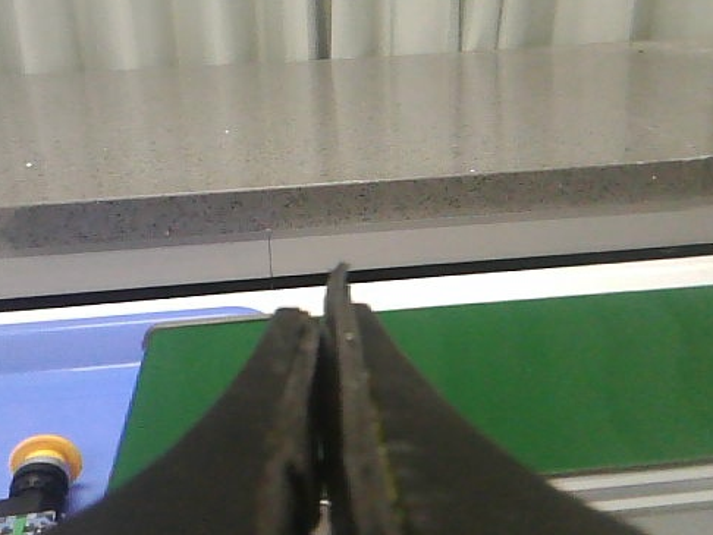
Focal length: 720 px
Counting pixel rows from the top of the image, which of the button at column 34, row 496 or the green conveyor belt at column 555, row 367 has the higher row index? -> the button
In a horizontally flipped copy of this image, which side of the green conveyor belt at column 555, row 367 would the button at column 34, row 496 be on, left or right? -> right
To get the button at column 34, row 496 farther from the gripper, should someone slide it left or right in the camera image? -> left
